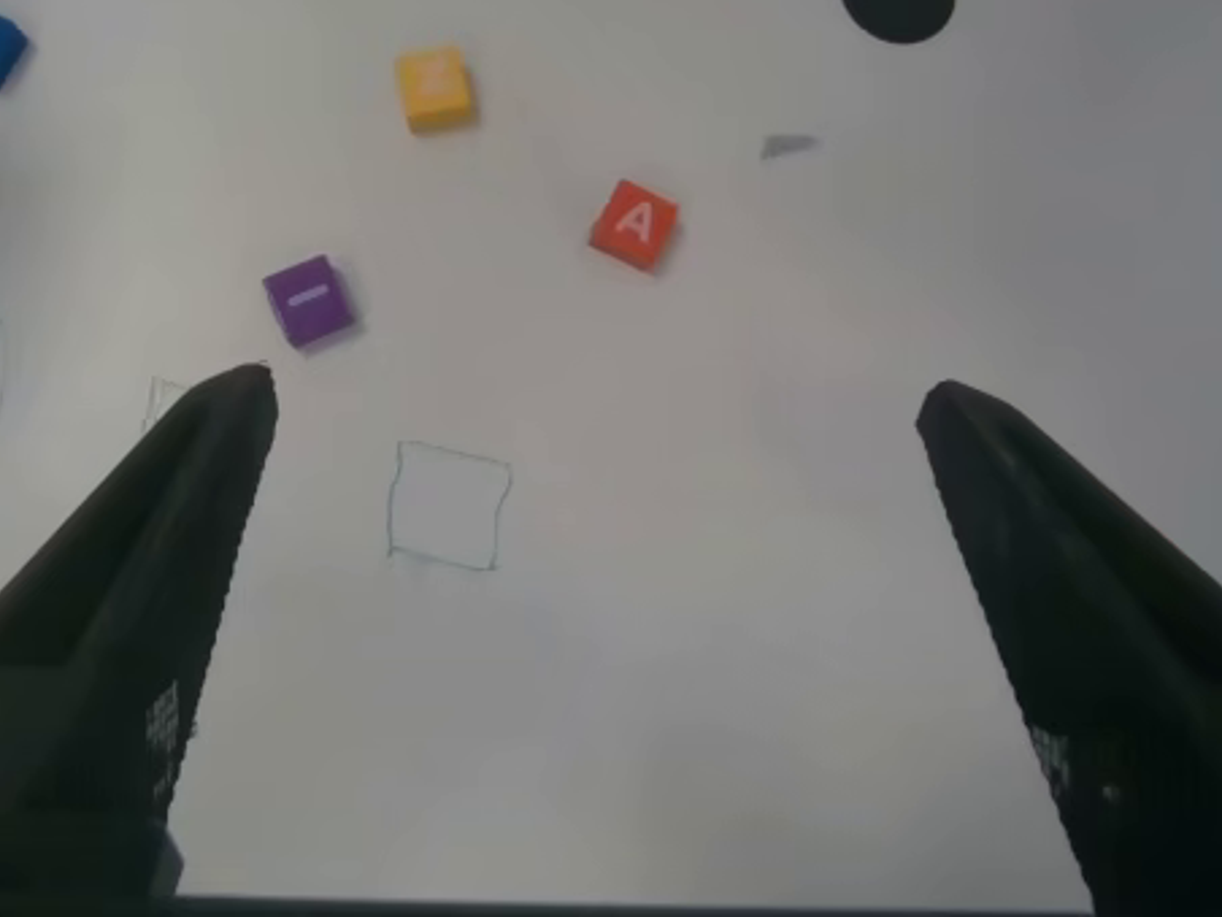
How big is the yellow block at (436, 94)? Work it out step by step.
Physical size ≈ 3.4 cm
Edge pixels: (427, 52), (444, 128)
Size in pixels = √((444 − 427)² + (128 − 52)²) = 78 px
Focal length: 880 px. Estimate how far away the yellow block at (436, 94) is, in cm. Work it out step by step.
Depth = focal length × physical size ÷ size in pixels = 880 × 3.4 ÷ 78 = 38.4 cm
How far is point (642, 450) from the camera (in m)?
0.391
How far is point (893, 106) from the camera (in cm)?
42.4
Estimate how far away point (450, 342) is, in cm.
39.2
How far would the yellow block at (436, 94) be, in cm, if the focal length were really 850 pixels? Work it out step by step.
Depth = focal length × physical size ÷ size in pixels = 850 × 3.4 ÷ 78 = 37.1 cm
